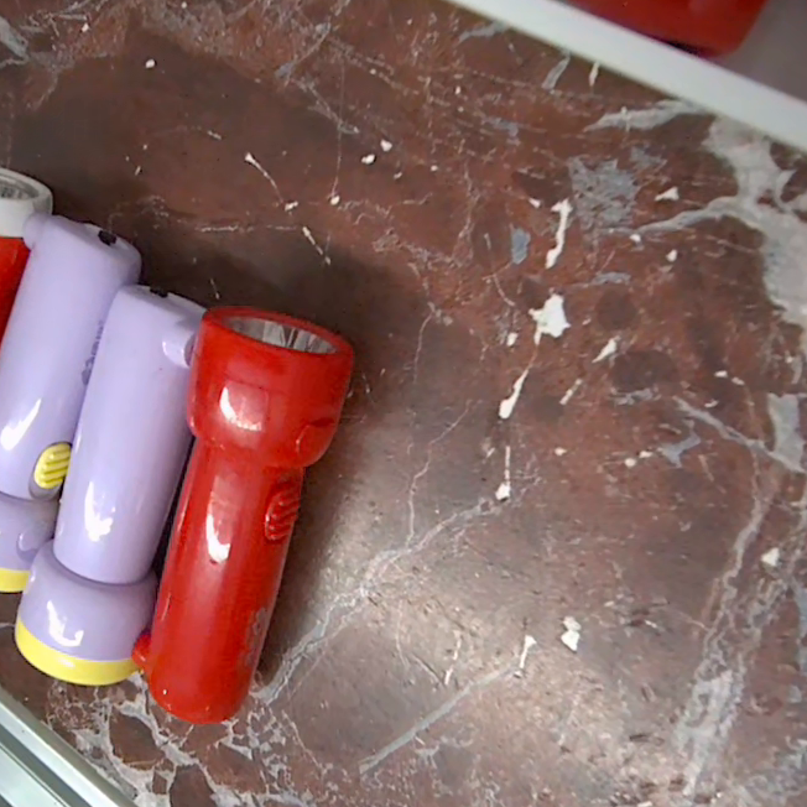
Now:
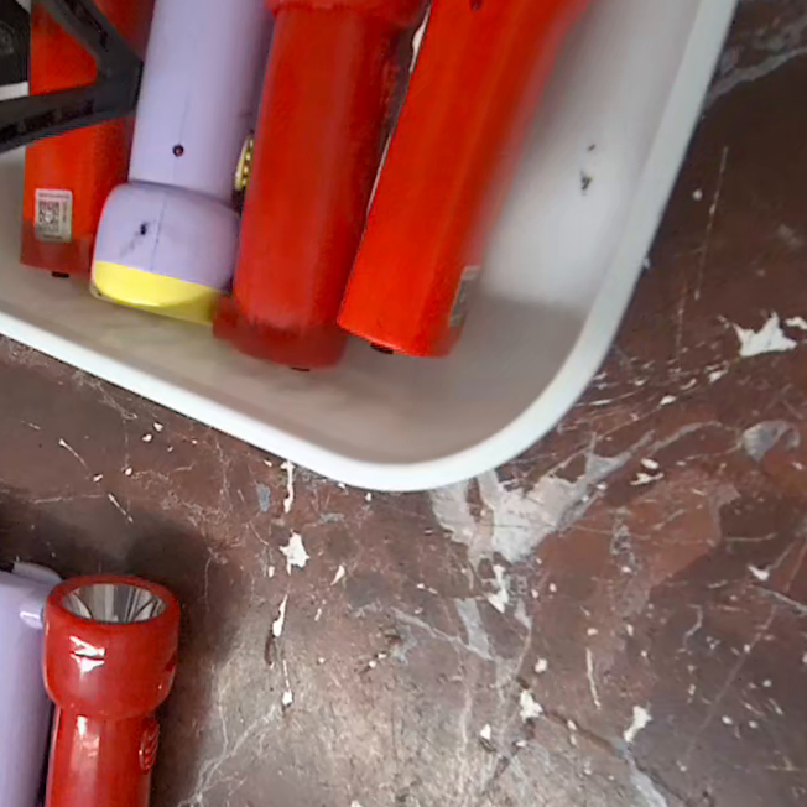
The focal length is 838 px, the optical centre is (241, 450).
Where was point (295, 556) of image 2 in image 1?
[549, 323]
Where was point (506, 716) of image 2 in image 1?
[805, 541]
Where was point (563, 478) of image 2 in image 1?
out of view
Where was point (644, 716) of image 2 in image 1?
out of view
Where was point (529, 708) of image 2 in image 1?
out of view
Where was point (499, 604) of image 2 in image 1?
out of view
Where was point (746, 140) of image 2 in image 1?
out of view
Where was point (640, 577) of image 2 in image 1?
out of view
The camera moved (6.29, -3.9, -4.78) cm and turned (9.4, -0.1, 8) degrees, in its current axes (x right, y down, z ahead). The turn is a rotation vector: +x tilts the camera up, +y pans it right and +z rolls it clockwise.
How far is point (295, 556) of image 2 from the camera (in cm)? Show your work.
In image 1: (549, 323)
Lens distortion: small, but non-square pixels can throw off triangulation
Estimated depth ≈ 27.7 cm
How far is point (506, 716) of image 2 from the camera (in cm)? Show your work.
In image 1: (805, 541)
Lens distortion: small, but non-square pixels can throw off triangulation
Estimated depth ≈ 24.6 cm
